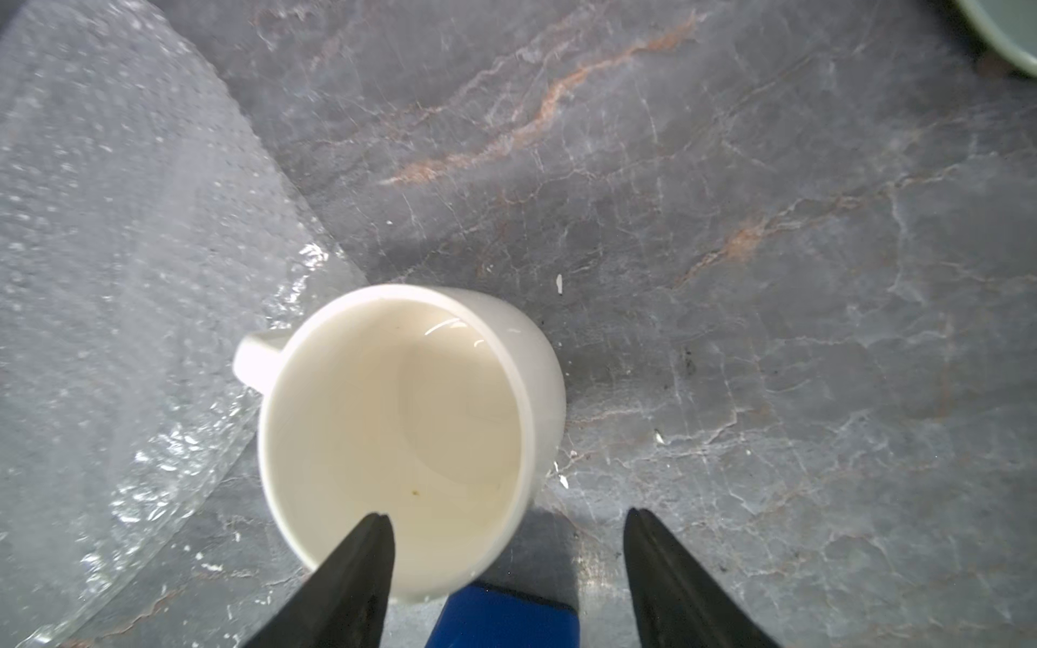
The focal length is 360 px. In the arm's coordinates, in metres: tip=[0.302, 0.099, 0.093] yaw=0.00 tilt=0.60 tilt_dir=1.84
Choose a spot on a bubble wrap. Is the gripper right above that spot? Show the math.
Bubble wrap: pixel (111, 254)
Spot straight below the gripper: (510, 530)
Gap right in the image: about -0.270 m
Gap up in the image: about 0.103 m
Image right, in the arm's axes = (cos(yaw), sin(yaw)) = (cos(0.00), sin(0.00)) = (1.000, 0.000)
Image up, in the arm's axes = (-sin(yaw), cos(yaw)) = (0.000, 1.000)
Move = gap right * image right + gap up * image up = -0.270 * (1.000, 0.000) + 0.103 * (0.000, 1.000) = (-0.270, 0.103) m
Target = tip + move = (0.302, 0.099) + (-0.270, 0.103) = (0.032, 0.202) m
Length of the move = sqrt((-0.270)^2 + 0.103^2) = 0.289 m
Lined up (within 0.02 m)? 0.289 >= 0.02, so no
